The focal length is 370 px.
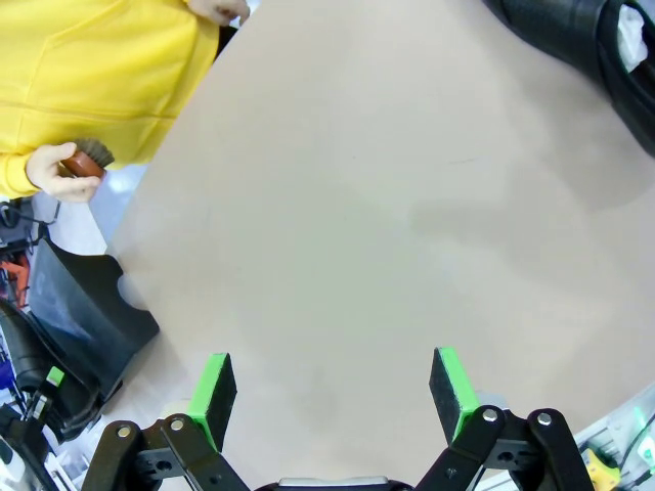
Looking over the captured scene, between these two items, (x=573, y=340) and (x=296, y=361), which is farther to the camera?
(x=296, y=361)

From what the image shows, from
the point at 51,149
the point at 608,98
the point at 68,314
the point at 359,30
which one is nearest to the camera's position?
the point at 608,98

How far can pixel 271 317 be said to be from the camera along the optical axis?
430 mm

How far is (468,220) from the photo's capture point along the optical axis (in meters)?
0.316

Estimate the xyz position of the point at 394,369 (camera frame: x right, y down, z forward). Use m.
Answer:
(0.070, 0.122, 0.372)

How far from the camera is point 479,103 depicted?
29.1 centimetres

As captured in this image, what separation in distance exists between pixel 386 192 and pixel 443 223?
0.202 feet

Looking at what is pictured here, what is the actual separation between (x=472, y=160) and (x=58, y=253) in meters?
0.577

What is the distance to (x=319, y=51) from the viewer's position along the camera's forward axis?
0.347m

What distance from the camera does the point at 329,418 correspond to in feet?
1.382

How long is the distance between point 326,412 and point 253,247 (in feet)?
0.714

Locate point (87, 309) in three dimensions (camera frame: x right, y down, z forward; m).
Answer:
(-0.370, 0.086, 0.485)

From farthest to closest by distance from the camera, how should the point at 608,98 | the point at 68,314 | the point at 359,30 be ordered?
1. the point at 68,314
2. the point at 359,30
3. the point at 608,98

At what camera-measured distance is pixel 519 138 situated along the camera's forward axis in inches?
11.10

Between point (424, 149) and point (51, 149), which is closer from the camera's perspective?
point (424, 149)

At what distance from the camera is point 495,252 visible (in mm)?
309

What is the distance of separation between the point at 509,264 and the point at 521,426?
246 millimetres

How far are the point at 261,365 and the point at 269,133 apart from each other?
0.926 feet

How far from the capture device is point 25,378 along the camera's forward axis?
1.338 ft

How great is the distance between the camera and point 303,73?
1.178 ft

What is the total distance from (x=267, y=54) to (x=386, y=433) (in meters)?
0.452

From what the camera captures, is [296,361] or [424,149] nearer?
[424,149]

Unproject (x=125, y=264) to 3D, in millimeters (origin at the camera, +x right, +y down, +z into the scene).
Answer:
(-334, 18, 552)
